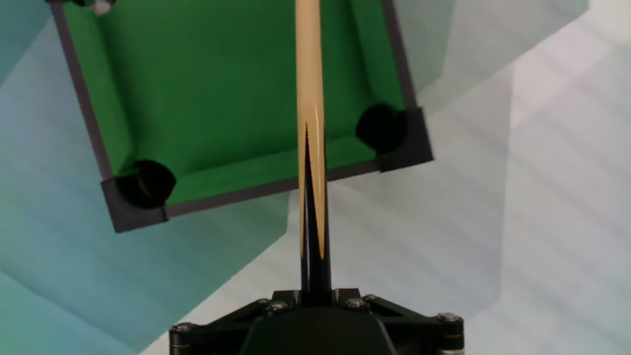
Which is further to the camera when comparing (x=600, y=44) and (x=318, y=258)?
(x=600, y=44)

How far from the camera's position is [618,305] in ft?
1.276

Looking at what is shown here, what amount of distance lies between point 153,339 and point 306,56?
337mm

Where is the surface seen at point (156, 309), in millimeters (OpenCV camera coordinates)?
(-149, 114, 408)

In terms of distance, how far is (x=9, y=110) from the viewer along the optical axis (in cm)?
39.0

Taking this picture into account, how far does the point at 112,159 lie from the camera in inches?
12.49

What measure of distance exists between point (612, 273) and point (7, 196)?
53.8 centimetres

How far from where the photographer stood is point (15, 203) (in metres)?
0.400

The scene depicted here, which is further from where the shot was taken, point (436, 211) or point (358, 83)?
point (436, 211)

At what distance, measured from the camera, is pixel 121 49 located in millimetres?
325

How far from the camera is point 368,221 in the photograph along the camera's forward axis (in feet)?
1.277

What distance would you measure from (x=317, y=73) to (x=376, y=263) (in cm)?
24.7

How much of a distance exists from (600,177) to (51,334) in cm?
51.0

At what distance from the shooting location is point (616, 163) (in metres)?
0.374

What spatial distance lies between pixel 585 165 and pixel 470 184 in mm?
95

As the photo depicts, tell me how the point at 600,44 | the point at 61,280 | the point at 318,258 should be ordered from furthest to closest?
the point at 61,280 → the point at 600,44 → the point at 318,258

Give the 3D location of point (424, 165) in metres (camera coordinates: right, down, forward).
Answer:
(0.090, -0.016, 0.381)

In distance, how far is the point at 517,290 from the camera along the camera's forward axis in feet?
1.284

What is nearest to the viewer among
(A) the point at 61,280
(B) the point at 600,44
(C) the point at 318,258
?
(C) the point at 318,258

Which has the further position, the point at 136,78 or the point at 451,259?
the point at 451,259

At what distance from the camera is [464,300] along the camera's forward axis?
395 millimetres

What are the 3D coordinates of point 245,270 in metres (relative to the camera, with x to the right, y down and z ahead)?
(-0.066, 0.078, 0.400)

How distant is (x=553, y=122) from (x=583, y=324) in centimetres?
18.0
